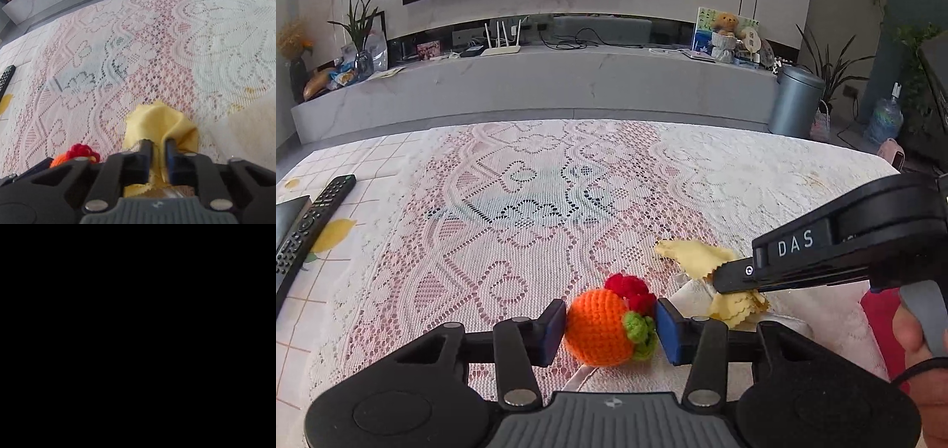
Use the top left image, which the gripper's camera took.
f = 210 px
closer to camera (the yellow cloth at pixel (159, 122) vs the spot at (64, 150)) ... The yellow cloth at pixel (159, 122)
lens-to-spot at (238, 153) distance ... 0.157 metres
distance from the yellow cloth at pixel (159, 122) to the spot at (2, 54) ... 0.614 metres
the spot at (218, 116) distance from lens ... 0.179 metres
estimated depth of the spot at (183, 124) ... 0.138 metres
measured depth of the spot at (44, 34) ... 0.441 metres
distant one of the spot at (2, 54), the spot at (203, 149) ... The spot at (2, 54)
